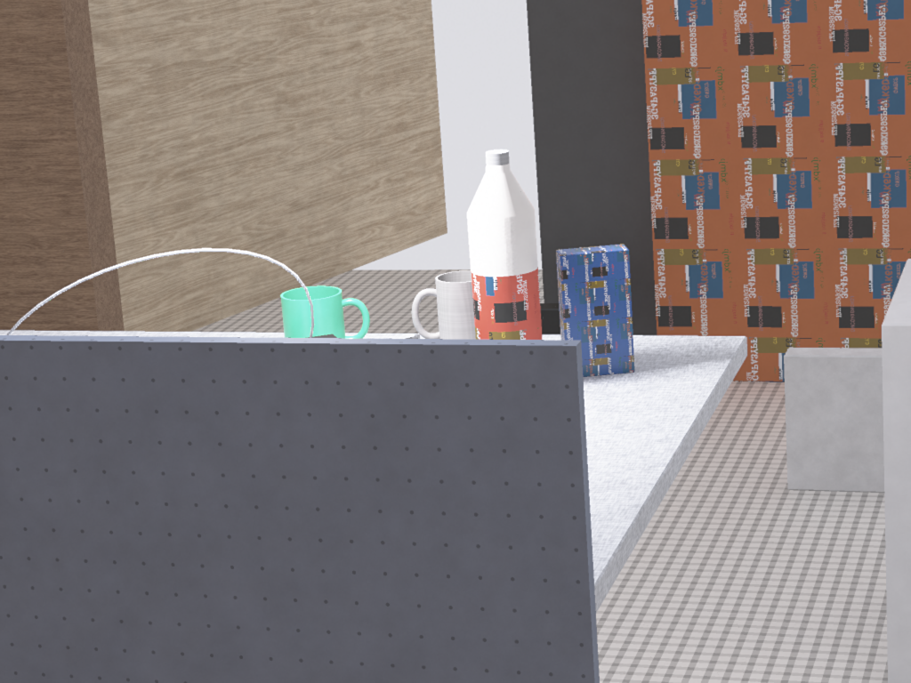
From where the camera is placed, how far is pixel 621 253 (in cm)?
281.7

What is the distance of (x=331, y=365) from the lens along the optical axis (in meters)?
2.06

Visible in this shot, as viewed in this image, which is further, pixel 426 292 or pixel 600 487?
pixel 426 292

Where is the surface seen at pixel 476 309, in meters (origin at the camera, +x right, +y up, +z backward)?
(0.027, 0.043, -2.811)

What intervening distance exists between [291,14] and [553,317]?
6.609ft

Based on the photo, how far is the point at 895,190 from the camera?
5.83 m

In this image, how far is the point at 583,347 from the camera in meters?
2.84

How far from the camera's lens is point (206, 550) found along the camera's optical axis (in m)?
2.16

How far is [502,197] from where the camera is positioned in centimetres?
276.0

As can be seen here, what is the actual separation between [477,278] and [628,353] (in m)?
0.23

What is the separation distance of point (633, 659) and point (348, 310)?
125.22 inches

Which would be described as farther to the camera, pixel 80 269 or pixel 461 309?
pixel 80 269

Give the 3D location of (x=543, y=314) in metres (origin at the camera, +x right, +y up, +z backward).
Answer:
(0.244, 0.076, -5.963)

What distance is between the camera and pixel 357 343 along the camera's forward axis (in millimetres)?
2052

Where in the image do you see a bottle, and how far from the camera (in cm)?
[503,256], 276.7 cm

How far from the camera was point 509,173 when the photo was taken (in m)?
2.77

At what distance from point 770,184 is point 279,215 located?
2151 mm

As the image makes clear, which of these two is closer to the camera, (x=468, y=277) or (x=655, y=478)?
(x=655, y=478)
